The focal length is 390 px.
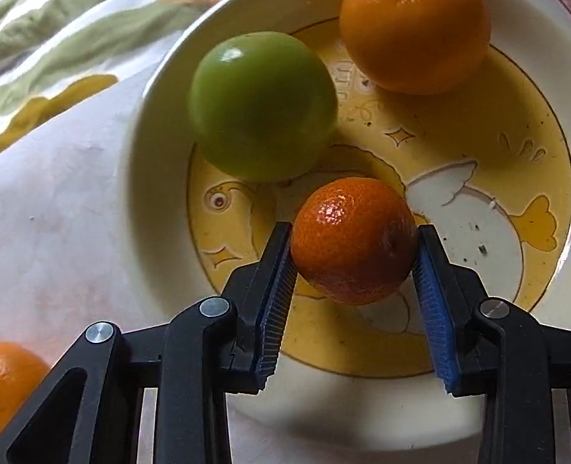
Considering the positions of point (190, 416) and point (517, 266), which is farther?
point (517, 266)

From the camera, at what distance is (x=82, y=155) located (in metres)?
0.187

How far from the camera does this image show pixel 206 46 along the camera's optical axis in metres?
0.152

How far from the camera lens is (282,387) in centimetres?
12.1

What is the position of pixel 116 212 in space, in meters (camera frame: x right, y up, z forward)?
(-0.062, 0.004, 0.134)

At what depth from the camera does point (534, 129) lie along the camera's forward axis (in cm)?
13.5

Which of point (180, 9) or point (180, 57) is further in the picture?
point (180, 9)

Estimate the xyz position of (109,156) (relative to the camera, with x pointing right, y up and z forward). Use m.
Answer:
(-0.090, 0.033, 0.183)

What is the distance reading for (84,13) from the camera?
45.8cm

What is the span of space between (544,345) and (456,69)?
0.103m

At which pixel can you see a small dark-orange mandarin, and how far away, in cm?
(353, 239), 9.7 cm

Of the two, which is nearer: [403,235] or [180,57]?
[403,235]

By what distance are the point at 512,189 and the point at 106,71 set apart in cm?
47.5

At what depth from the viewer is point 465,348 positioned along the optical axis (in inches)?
2.86

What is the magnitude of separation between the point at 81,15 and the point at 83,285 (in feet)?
1.597

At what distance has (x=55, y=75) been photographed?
0.456 metres

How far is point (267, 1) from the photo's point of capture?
15.4 cm

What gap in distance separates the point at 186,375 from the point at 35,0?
0.733 m
